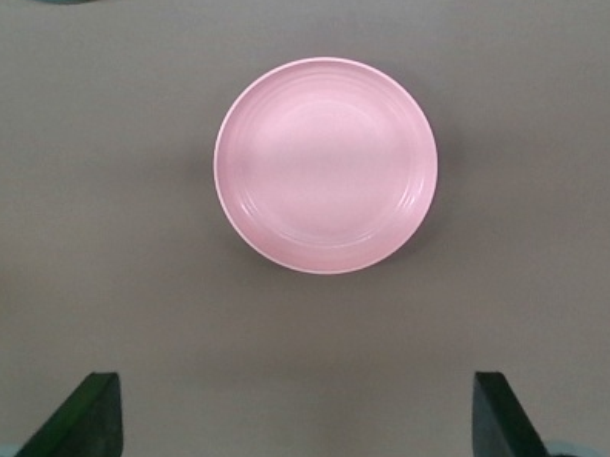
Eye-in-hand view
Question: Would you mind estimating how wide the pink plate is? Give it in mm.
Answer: 199mm

